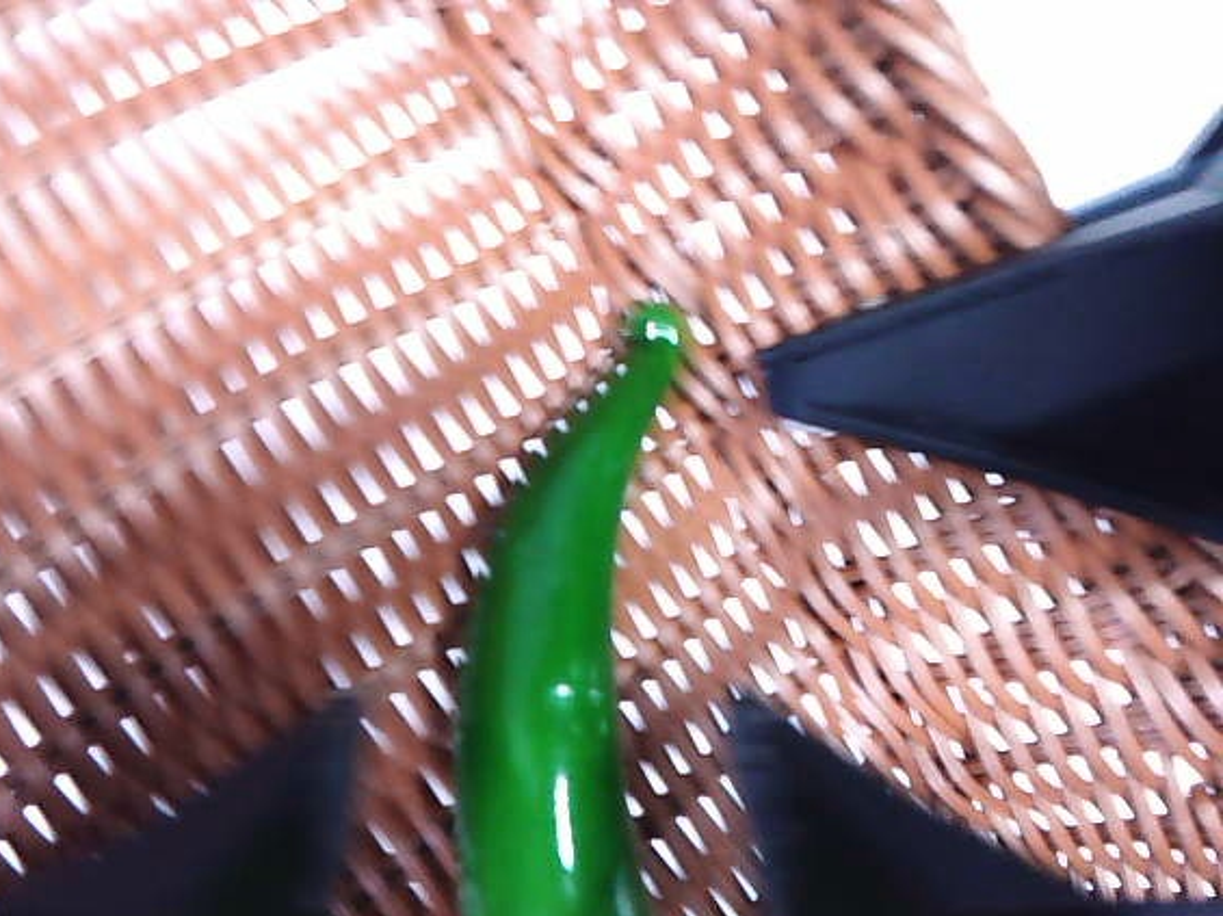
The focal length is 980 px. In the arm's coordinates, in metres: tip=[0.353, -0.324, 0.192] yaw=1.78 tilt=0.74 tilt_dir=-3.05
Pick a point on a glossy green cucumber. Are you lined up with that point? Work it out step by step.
Glossy green cucumber: at (550, 869)
Spot straight below the gripper: (546, 720)
Gap right in the image: about -0.003 m
Gap up in the image: about -0.021 m
Image right, in the arm's axes = (cos(yaw), sin(yaw)) = (cos(1.78), sin(1.78)) = (-0.208, 0.978)
Image up, in the arm's axes = (-sin(yaw), cos(yaw)) = (-0.978, -0.208)
Move = gap right * image right + gap up * image up = -0.003 * (-0.208, 0.978) + (-0.021) * (-0.978, -0.208) = (0.021, 0.001) m
New position = tip + move = (0.353, -0.324) + (0.021, 0.001) = (0.374, -0.323) m
Distance to move = sqrt(0.021^2 + 0.001^2) = 0.021 m
Lined up (within 0.02 m)? 0.021 >= 0.02, so no
